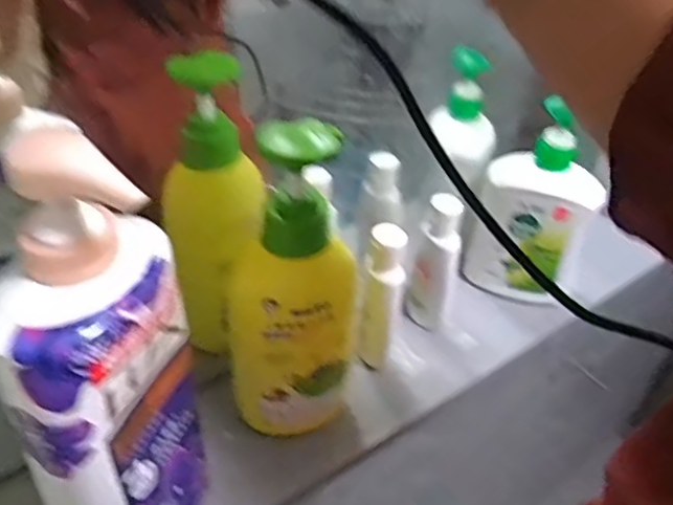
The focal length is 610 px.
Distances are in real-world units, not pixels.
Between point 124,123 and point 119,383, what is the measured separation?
37.0cm

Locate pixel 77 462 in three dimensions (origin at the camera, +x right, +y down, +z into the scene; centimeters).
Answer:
(-11.2, 9.1, 26.9)

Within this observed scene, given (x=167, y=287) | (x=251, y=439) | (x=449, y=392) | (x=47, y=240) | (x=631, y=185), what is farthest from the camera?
(x=449, y=392)

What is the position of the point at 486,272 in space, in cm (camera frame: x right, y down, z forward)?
(13.8, 1.9, 55.6)

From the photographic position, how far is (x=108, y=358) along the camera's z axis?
0.828ft

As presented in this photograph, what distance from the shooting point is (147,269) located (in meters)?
0.27

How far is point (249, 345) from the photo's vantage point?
380 millimetres

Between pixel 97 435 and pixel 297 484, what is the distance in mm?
196

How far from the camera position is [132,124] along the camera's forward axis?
1.895 ft

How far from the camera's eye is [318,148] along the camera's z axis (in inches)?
12.18

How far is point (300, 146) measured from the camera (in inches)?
12.29

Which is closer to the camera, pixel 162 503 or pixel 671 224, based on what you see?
pixel 671 224

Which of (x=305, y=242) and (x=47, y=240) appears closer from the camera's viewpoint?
(x=47, y=240)

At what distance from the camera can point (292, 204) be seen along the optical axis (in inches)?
13.27

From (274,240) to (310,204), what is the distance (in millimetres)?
28

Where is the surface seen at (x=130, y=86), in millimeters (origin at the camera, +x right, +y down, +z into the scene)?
(-188, -152, 566)

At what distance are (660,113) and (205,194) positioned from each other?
0.989 feet

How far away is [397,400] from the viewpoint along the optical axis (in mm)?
471

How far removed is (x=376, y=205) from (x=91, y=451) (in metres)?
0.32

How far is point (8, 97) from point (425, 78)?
33.9 cm

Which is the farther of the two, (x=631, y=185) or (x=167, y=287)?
(x=167, y=287)

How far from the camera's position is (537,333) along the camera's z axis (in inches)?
22.02

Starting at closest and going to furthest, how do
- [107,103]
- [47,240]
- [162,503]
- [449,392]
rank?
[47,240] < [162,503] < [449,392] < [107,103]
